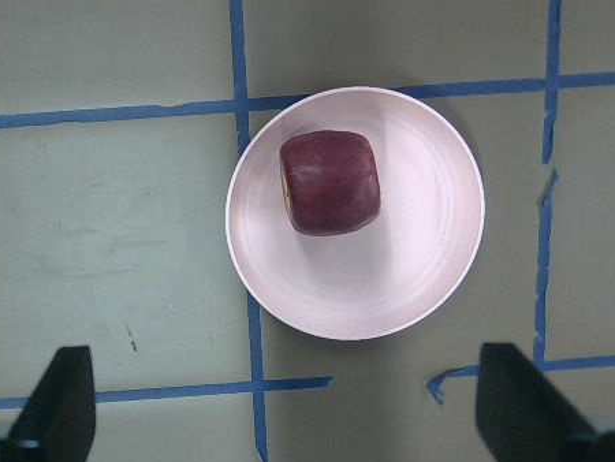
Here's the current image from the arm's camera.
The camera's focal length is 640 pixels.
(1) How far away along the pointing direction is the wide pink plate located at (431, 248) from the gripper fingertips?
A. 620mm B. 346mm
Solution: B
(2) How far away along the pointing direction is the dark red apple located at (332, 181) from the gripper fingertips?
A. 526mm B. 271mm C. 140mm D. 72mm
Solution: B
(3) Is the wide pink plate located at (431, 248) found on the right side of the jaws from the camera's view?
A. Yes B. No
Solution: A
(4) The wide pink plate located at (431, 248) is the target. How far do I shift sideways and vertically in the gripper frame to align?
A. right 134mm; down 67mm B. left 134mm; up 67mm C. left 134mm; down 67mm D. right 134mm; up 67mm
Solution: A
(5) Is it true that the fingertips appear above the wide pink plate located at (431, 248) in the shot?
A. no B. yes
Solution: A
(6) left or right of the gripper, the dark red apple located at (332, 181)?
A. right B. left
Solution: A
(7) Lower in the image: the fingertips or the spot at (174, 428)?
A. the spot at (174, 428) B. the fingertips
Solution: A
